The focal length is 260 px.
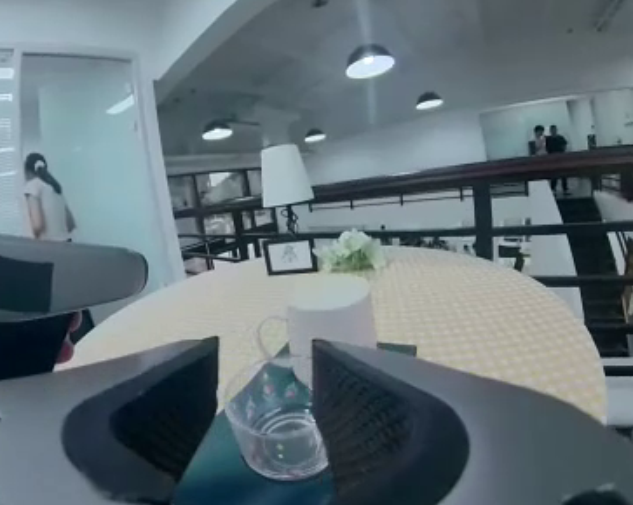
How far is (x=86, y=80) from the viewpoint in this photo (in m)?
1.263

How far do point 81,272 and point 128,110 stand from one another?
2334mm

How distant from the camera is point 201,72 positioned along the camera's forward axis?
317.4cm

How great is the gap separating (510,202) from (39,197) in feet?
19.909

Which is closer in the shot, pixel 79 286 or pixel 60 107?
pixel 79 286

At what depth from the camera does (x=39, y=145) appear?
1.105 metres

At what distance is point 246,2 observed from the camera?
1.061m

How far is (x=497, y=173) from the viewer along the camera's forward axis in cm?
77.4

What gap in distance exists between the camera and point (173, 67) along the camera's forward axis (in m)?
1.528

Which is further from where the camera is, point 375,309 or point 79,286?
point 375,309

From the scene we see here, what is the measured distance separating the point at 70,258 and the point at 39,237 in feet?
6.510

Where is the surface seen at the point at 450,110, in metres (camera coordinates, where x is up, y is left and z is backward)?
(2.605, -2.665, -4.467)

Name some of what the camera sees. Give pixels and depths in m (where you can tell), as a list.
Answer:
- glass (276, 434)
- cup (332, 312): 0.215 m

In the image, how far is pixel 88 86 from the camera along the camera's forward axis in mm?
1284

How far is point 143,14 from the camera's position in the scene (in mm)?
1408

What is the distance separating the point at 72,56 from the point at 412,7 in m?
3.764

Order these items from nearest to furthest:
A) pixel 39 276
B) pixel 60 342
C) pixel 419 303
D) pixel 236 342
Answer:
pixel 39 276 → pixel 60 342 → pixel 236 342 → pixel 419 303

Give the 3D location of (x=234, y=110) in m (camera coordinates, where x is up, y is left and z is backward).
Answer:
(2.734, 1.520, -4.431)
